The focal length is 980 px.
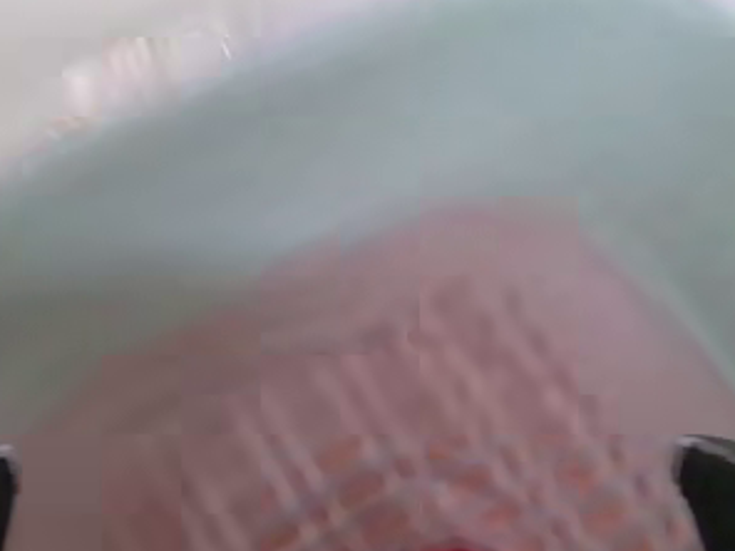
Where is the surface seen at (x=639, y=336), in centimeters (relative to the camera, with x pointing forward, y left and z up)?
(19.2, -5.1, -1.2)

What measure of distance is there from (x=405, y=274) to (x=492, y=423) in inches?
1.39

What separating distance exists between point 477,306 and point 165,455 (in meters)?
0.068

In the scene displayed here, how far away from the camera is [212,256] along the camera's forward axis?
20.1 cm

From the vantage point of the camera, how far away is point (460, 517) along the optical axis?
175mm

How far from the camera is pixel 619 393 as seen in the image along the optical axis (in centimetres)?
18.8

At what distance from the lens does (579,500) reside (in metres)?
0.176

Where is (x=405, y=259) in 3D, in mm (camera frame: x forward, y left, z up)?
(202, -7, 3)

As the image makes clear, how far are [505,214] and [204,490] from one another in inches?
3.35

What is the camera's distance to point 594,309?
0.197m

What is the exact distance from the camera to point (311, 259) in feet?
0.667

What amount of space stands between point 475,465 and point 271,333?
0.047 meters

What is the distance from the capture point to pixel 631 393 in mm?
187

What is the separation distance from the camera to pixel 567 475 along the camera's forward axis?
0.178 meters

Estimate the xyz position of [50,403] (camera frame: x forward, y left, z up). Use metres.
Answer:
(0.179, 0.060, -0.024)

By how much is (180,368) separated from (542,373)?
0.070 m

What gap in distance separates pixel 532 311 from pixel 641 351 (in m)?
0.022

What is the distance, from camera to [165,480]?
174 millimetres
